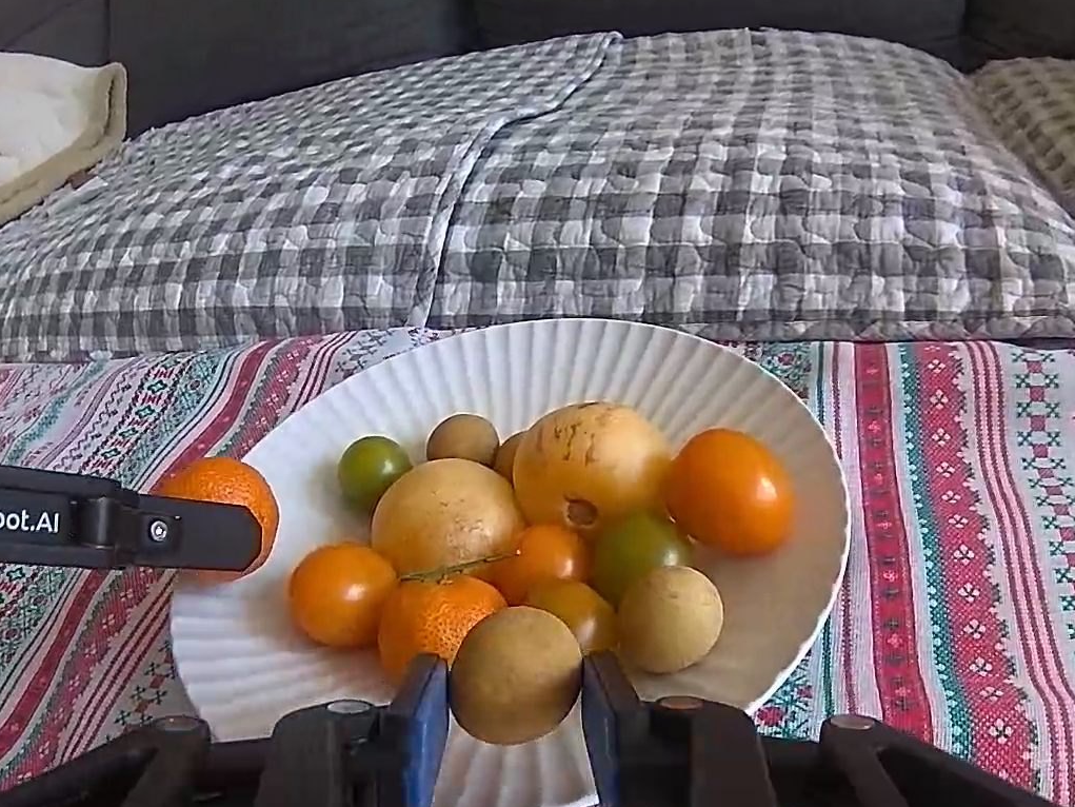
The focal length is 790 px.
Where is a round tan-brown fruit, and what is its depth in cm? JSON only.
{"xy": [516, 666], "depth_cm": 13.3}
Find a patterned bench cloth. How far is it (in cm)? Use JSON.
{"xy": [1072, 604], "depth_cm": 19.8}
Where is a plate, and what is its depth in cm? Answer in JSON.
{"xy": [246, 666], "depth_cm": 21.7}
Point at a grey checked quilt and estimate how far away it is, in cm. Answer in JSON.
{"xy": [732, 185], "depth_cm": 35.1}
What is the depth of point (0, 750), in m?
0.24
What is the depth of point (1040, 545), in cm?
21.6
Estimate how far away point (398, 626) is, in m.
0.21
